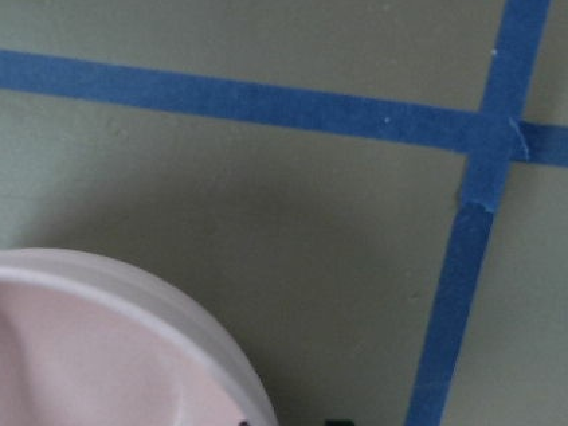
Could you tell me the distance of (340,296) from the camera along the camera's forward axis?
0.561 feet

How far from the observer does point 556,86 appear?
0.502ft

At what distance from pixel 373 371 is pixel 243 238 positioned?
5.3 centimetres

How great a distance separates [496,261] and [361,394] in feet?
0.17

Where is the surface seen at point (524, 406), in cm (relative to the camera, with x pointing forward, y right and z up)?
(17.7, 6.8, -5.5)

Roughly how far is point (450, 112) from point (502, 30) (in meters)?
0.02

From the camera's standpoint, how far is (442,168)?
16.0 cm

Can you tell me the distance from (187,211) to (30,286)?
0.05 metres

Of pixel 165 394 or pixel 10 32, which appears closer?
pixel 10 32

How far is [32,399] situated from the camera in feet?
0.58

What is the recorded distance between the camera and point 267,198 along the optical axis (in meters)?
0.16

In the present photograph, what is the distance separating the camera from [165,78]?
157 mm

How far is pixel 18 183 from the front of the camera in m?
0.17

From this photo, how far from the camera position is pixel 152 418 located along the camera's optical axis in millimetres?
182

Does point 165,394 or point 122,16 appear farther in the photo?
point 165,394

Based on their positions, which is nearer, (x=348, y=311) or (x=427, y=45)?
(x=427, y=45)

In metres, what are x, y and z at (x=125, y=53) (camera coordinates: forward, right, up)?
(0.156, -0.040, 0.040)

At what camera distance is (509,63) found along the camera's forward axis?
15.2cm

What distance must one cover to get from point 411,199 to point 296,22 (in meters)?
0.05

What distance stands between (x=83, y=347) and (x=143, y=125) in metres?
0.07

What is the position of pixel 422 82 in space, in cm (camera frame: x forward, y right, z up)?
(15.4, 3.3, 3.1)
